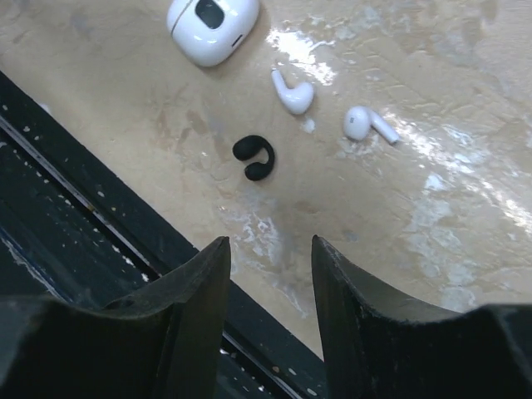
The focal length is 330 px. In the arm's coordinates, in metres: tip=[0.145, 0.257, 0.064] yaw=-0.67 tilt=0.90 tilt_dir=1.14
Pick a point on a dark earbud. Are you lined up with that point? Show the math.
Dark earbud: at (252, 153)
Going straight down, the gripper lands at: (295, 233)
Offset right in the picture ≈ -0.024 m
Offset up in the picture ≈ 0.048 m
Picture right, in the arm's axes = (cos(yaw), sin(yaw)) = (cos(-0.67), sin(-0.67)) = (0.784, -0.621)
Picture up, in the arm's axes = (-sin(yaw), cos(yaw)) = (0.621, 0.784)
Move = offset right * picture right + offset up * picture up = -0.024 * (0.784, -0.621) + 0.048 * (0.621, 0.784) = (0.011, 0.053) m
New position = tip + move = (0.145, 0.257) + (0.011, 0.053) = (0.156, 0.310) m
Length of the move = sqrt(0.011^2 + 0.053^2) = 0.054 m
Lined up (within 0.02 m)? 0.054 >= 0.02, so no
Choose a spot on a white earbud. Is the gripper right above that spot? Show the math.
White earbud: at (293, 93)
Going straight down, the gripper lands at: (295, 233)
Offset right in the picture ≈ 0.002 m
Offset up in the picture ≈ 0.079 m
Picture right, in the arm's axes = (cos(yaw), sin(yaw)) = (cos(-0.67), sin(-0.67)) = (0.784, -0.621)
Picture up, in the arm's axes = (-sin(yaw), cos(yaw)) = (0.621, 0.784)
Move = offset right * picture right + offset up * picture up = 0.002 * (0.784, -0.621) + 0.079 * (0.621, 0.784) = (0.051, 0.061) m
New position = tip + move = (0.145, 0.257) + (0.051, 0.061) = (0.196, 0.318) m
Length of the move = sqrt(0.051^2 + 0.061^2) = 0.080 m
Lined up (within 0.02 m)? 0.080 >= 0.02, so no
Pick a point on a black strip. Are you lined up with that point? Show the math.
Black strip: at (75, 208)
Going straight down, the gripper lands at: (295, 233)
Offset right in the picture ≈ -0.168 m
Offset up in the picture ≈ 0.015 m
Picture right, in the arm's axes = (cos(yaw), sin(yaw)) = (cos(-0.67), sin(-0.67)) = (0.784, -0.621)
Picture up, in the arm's axes = (-sin(yaw), cos(yaw)) = (0.621, 0.784)
Move = offset right * picture right + offset up * picture up = -0.168 * (0.784, -0.621) + 0.015 * (0.621, 0.784) = (-0.122, 0.116) m
New position = tip + move = (0.145, 0.257) + (-0.122, 0.116) = (0.023, 0.373) m
Length of the move = sqrt((-0.122)^2 + 0.116^2) = 0.168 m
Lined up (within 0.02 m)? 0.168 >= 0.02, so no
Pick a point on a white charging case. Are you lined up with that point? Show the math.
White charging case: at (212, 25)
Going straight down, the gripper lands at: (295, 233)
Offset right in the picture ≈ -0.040 m
Offset up in the picture ≈ 0.118 m
Picture right, in the arm's axes = (cos(yaw), sin(yaw)) = (cos(-0.67), sin(-0.67)) = (0.784, -0.621)
Picture up, in the arm's axes = (-sin(yaw), cos(yaw)) = (0.621, 0.784)
Move = offset right * picture right + offset up * picture up = -0.040 * (0.784, -0.621) + 0.118 * (0.621, 0.784) = (0.042, 0.117) m
New position = tip + move = (0.145, 0.257) + (0.042, 0.117) = (0.187, 0.374) m
Length of the move = sqrt(0.042^2 + 0.117^2) = 0.124 m
Lined up (within 0.02 m)? 0.124 >= 0.02, so no
